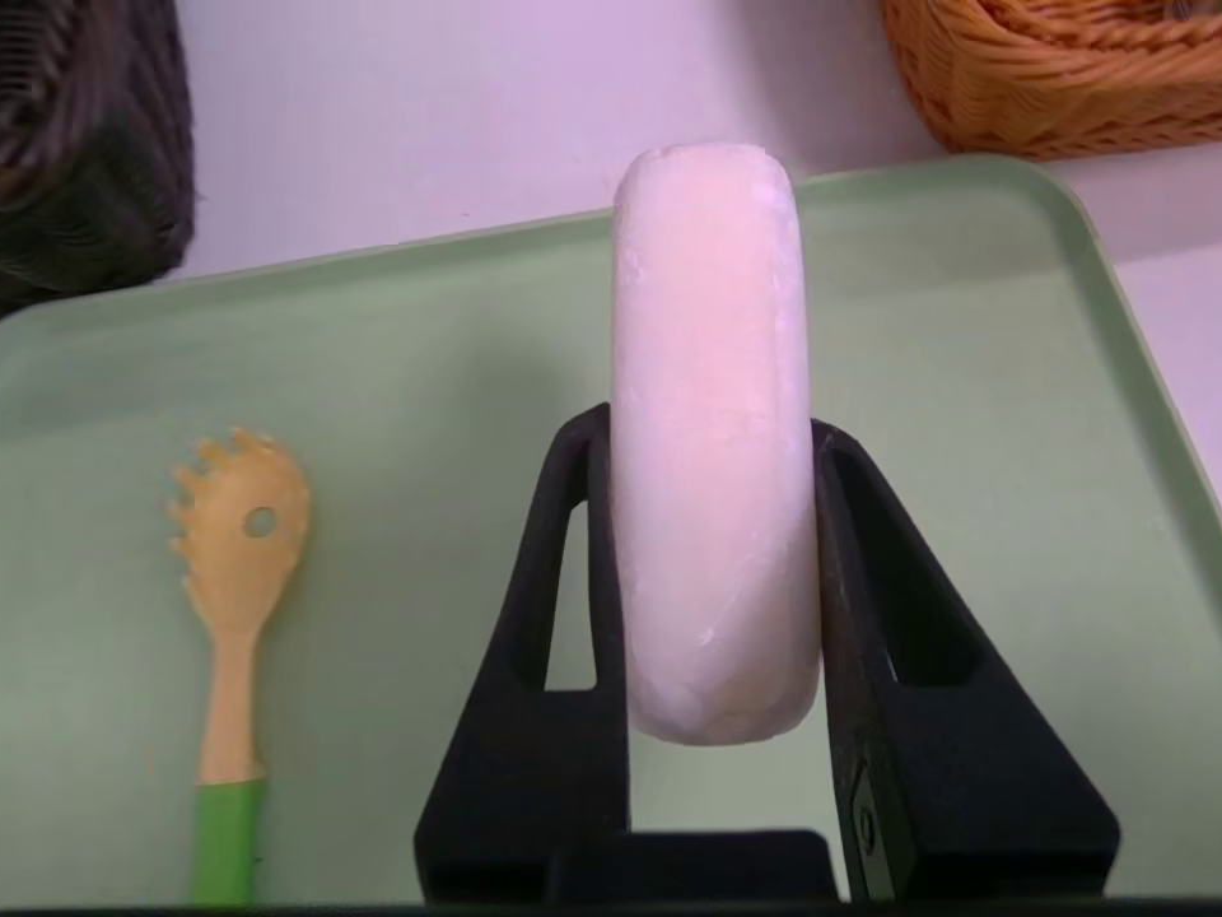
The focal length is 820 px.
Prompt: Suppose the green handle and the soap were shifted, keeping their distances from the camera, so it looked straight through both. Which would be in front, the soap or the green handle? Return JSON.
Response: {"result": "the soap"}

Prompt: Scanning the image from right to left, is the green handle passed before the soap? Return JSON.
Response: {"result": "no"}

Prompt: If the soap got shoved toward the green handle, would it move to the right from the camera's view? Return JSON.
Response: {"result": "no"}

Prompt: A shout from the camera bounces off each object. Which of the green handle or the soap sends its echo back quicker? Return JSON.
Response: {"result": "the soap"}

